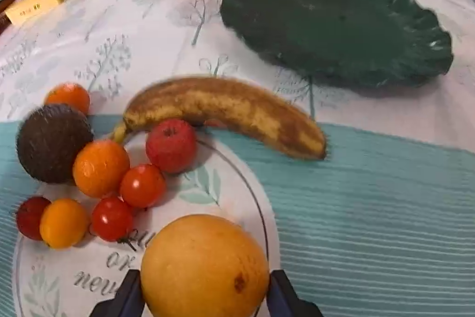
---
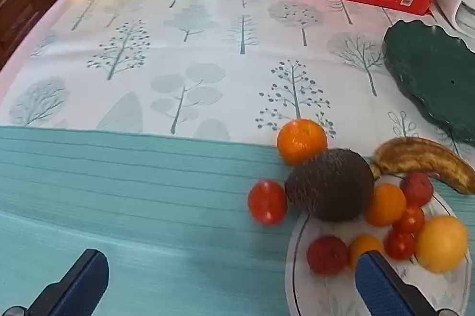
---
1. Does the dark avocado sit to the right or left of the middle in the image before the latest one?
Left
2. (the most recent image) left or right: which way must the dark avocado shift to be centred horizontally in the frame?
Left
